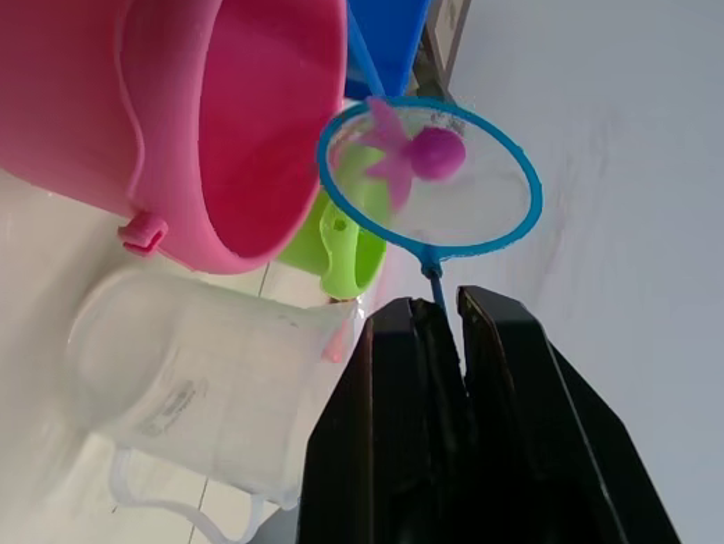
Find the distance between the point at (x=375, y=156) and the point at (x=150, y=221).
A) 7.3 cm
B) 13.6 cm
A
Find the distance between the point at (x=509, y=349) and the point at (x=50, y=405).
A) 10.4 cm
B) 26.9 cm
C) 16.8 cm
B
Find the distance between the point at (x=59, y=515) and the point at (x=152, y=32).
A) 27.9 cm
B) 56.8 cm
A
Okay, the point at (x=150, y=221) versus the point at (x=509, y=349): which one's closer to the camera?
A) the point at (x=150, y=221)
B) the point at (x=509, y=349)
B
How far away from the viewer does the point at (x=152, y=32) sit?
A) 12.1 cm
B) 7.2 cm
A
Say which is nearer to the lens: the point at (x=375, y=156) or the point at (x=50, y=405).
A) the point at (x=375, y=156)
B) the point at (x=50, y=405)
A
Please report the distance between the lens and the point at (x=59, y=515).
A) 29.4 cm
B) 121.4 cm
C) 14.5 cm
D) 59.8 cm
A
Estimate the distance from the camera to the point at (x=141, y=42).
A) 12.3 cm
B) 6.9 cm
A
